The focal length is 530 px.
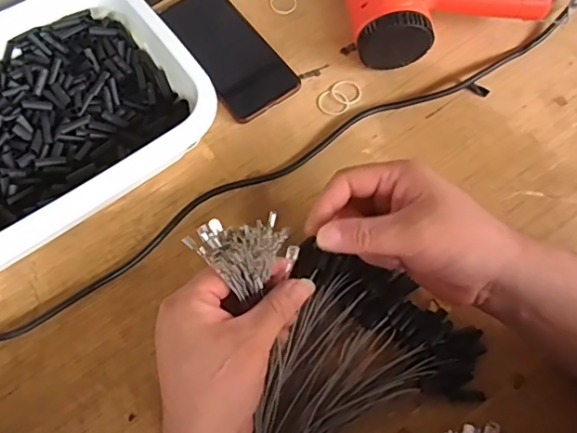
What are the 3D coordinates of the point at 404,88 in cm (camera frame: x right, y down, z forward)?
(11.4, -13.0, 53.4)

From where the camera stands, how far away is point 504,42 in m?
0.560

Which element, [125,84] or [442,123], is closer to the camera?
[125,84]

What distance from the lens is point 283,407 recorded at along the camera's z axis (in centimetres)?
41.0

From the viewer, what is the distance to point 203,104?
0.437 metres

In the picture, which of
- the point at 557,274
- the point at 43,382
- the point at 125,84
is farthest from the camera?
the point at 125,84

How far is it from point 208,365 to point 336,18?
39.6 cm

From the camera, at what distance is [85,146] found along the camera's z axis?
44.6cm

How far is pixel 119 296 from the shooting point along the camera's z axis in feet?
1.465

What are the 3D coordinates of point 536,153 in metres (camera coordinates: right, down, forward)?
(0.225, -0.060, 0.506)

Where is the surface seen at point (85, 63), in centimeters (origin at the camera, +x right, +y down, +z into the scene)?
(-19.1, -14.3, 47.0)

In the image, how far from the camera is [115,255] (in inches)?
17.96

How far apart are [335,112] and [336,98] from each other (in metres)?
0.017

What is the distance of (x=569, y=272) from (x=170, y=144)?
0.315 m

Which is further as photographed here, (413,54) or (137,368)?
(413,54)

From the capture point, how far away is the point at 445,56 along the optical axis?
1.811 feet

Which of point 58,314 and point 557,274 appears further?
point 58,314

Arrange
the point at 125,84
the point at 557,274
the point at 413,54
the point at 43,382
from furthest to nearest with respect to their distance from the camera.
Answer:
the point at 413,54 → the point at 125,84 → the point at 43,382 → the point at 557,274

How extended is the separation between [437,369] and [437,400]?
0.087 feet

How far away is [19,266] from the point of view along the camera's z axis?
0.455 m

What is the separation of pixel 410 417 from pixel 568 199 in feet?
0.781

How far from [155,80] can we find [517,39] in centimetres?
37.4

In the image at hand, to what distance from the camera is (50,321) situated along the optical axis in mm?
436
